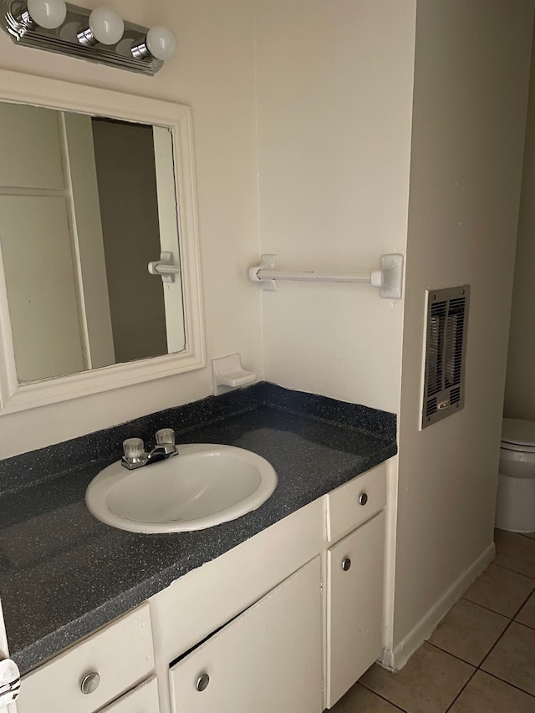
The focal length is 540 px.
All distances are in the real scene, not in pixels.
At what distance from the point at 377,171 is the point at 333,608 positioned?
1145 millimetres

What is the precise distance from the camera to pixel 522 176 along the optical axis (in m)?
2.58

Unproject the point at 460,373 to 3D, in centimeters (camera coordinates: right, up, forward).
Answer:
(61, -5, 173)

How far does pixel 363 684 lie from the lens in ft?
5.41

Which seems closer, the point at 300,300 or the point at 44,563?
the point at 44,563

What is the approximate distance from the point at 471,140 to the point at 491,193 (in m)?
0.22

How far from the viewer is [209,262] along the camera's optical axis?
1.63 metres

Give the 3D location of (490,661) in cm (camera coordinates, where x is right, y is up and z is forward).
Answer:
(70, -96, 172)

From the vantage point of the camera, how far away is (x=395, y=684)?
5.40ft

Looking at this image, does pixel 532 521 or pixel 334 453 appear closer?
pixel 334 453

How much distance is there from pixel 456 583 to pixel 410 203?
4.56 ft

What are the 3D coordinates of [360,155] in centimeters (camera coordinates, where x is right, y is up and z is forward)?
(25, 54, 146)

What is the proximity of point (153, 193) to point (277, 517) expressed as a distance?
90 cm

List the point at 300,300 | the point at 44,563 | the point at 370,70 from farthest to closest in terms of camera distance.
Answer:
the point at 300,300 > the point at 370,70 > the point at 44,563

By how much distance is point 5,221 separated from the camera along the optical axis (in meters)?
1.20

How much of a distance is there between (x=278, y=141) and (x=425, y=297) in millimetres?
646

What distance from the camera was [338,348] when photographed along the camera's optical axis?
1618 millimetres

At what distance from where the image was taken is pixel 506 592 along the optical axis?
203 cm

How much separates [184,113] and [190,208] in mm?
249

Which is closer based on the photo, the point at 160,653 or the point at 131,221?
the point at 160,653

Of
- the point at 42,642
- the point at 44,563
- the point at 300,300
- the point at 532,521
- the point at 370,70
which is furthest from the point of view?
the point at 532,521

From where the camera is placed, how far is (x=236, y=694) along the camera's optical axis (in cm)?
116

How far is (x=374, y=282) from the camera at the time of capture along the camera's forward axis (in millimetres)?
1393
